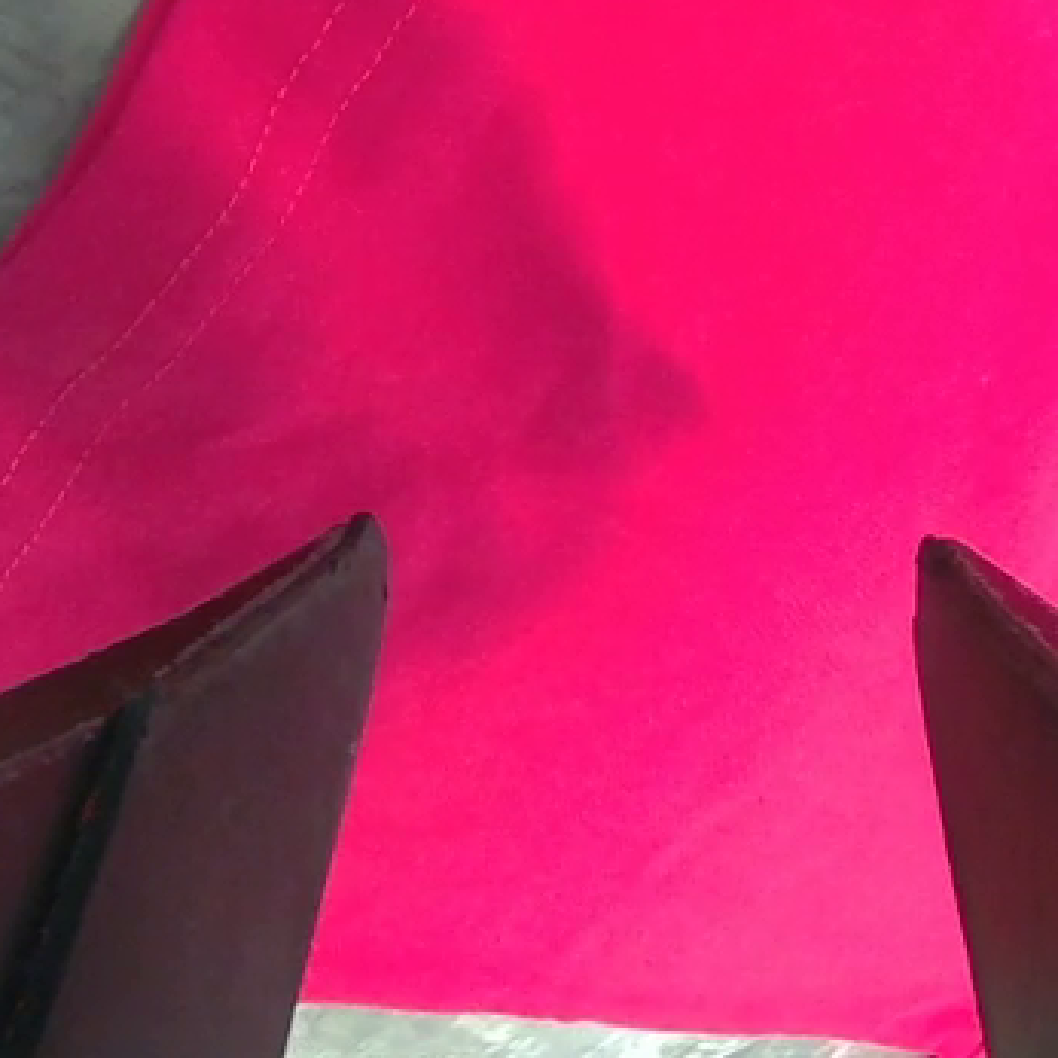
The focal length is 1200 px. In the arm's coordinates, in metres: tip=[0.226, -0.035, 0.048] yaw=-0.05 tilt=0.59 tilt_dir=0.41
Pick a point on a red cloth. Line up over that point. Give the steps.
Red cloth: at (943, 132)
Spot straight below the gripper: (514, 389)
Gap right in the image ~ 0.075 m
Gap up in the image ~ 0.026 m
Image right, in the arm's axes = (cos(yaw), sin(yaw)) = (cos(-0.05), sin(-0.05)) = (0.999, -0.050)
Image up, in the arm's axes = (-sin(yaw), cos(yaw)) = (0.050, 0.999)
Move = gap right * image right + gap up * image up = 0.075 * (0.999, -0.050) + 0.026 * (0.050, 0.999) = (0.076, 0.022) m
Goal = tip + move = (0.226, -0.035) + (0.076, 0.022) = (0.302, -0.013) m
Length of the move = sqrt(0.076**2 + 0.022**2) = 0.079 m
Lined up to begin with (within 0.02 m)? 0.079 >= 0.02, so no
